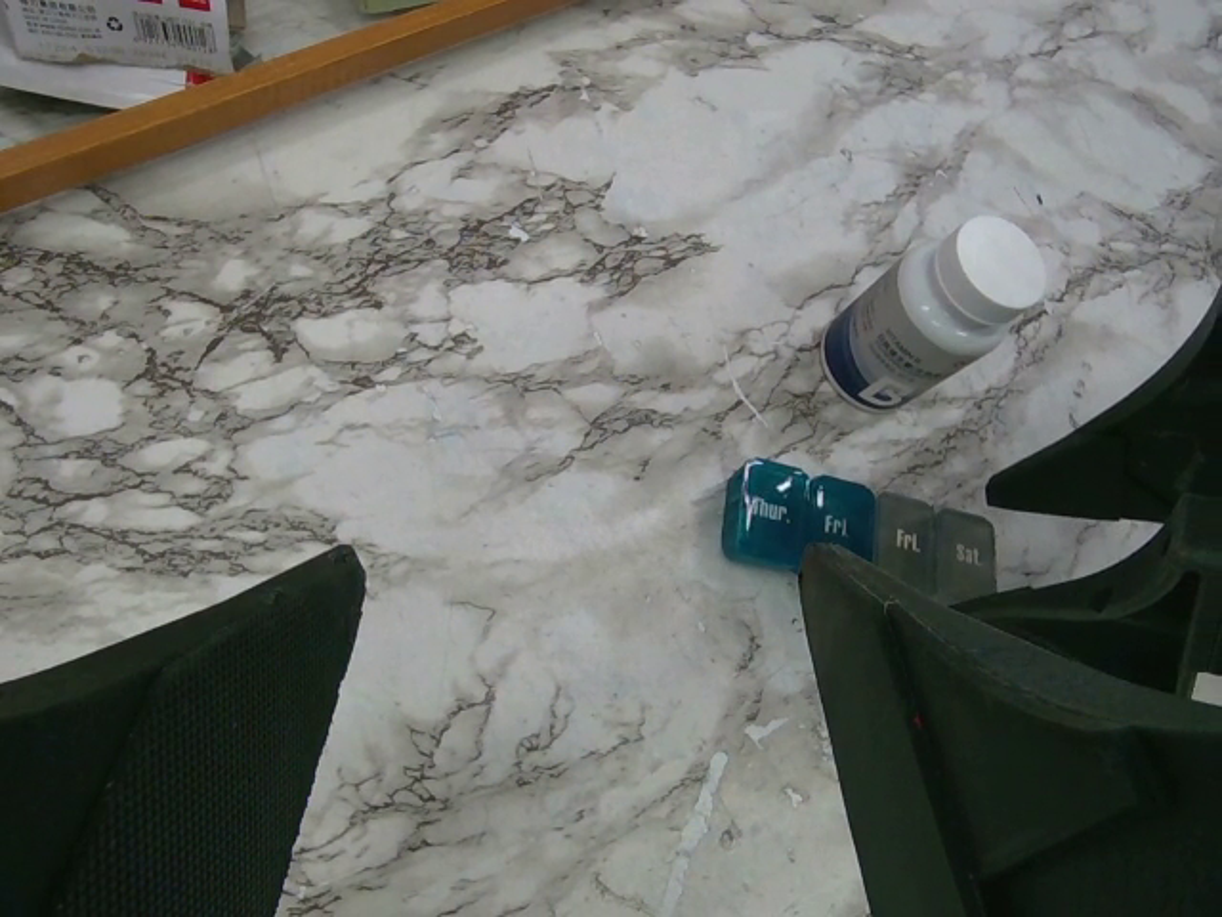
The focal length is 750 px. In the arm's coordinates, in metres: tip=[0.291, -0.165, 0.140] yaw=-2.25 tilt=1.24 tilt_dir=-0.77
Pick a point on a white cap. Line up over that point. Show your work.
White cap: at (990, 266)
Spot straight below the gripper: (500, 642)
Offset right in the image ≈ 0.155 m
Offset up in the image ≈ 0.124 m
Image right, in the arm's axes = (cos(yaw), sin(yaw)) = (cos(-2.25), sin(-2.25)) = (-0.628, -0.778)
Image up, in the arm's axes = (-sin(yaw), cos(yaw)) = (0.778, -0.628)
Move = offset right * image right + offset up * image up = 0.155 * (-0.628, -0.778) + 0.124 * (0.778, -0.628) = (-0.001, -0.198) m
Target = tip + move = (0.291, -0.165) + (-0.001, -0.198) = (0.290, -0.363) m
Distance to move = sqrt((-0.001)^2 + (-0.198)^2) = 0.198 m
Already lined up (within 0.02 m)? 0.198 >= 0.02, so no
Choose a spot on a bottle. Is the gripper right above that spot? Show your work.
Bottle: at (948, 300)
Spot straight below the gripper: (500, 642)
Offset right in the image ≈ 0.145 m
Offset up in the image ≈ 0.116 m
Image right, in the arm's axes = (cos(yaw), sin(yaw)) = (cos(-2.25), sin(-2.25)) = (-0.628, -0.778)
Image up, in the arm's axes = (-sin(yaw), cos(yaw)) = (0.778, -0.628)
Move = offset right * image right + offset up * image up = 0.145 * (-0.628, -0.778) + 0.116 * (0.778, -0.628) = (-0.001, -0.186) m
Target = tip + move = (0.291, -0.165) + (-0.001, -0.186) = (0.290, -0.351) m
Distance to move = sqrt((-0.001)^2 + (-0.186)^2) = 0.186 m
Lined up (within 0.02 m)? 0.186 >= 0.02, so no
